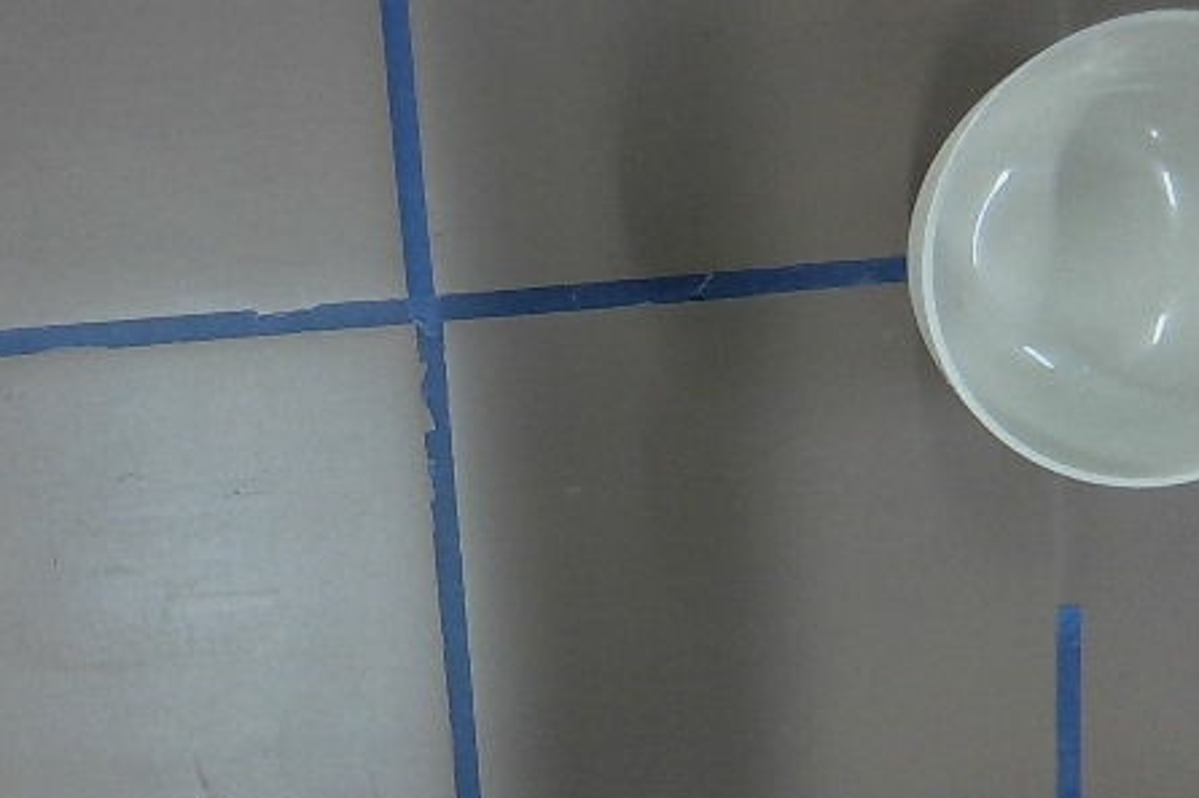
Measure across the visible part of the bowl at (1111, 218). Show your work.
True span ≈ 14.6 cm
Edge pixels: (1110, 22), (1110, 484)
Span in pixels = 484 − 22 = 462 px
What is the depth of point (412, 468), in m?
0.474
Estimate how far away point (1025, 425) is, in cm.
41.9
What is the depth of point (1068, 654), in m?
0.488
